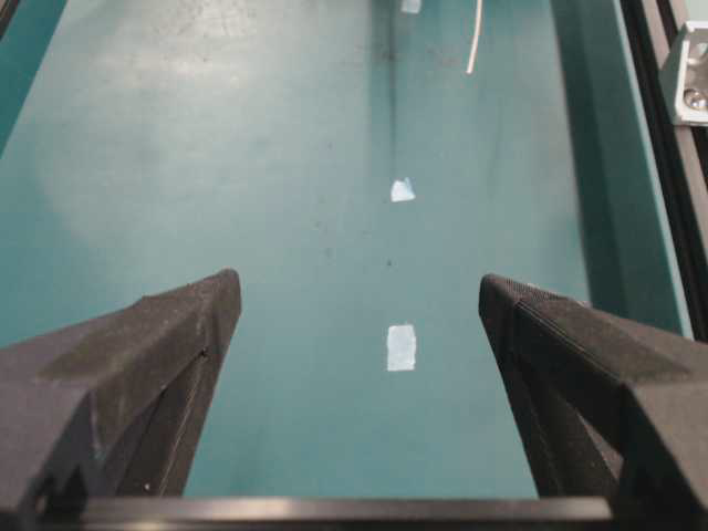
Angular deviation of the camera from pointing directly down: 33°
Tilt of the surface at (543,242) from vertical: 90°
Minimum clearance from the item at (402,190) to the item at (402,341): 6 cm
